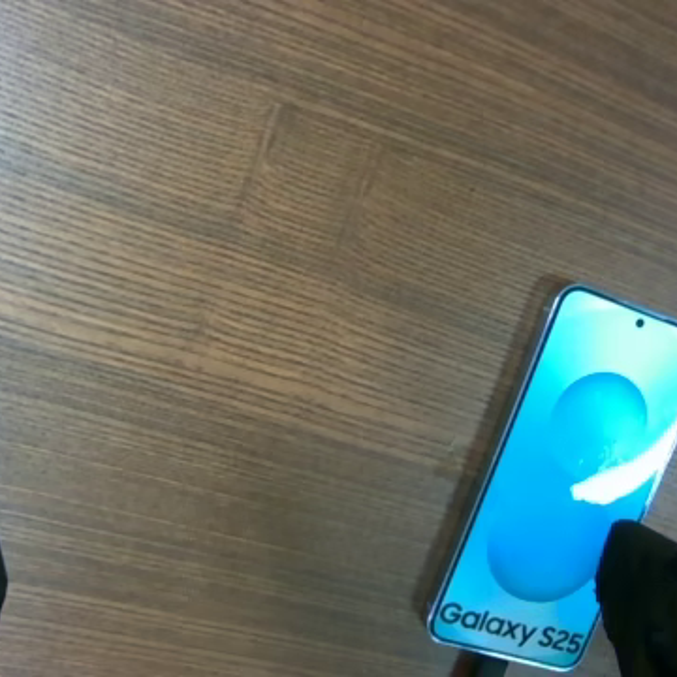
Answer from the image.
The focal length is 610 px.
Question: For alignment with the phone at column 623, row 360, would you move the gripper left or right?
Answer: right

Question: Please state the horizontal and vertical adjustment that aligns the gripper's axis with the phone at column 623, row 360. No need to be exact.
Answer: right: 12 cm, down: 4 cm

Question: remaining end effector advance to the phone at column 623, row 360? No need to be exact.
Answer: 13 cm

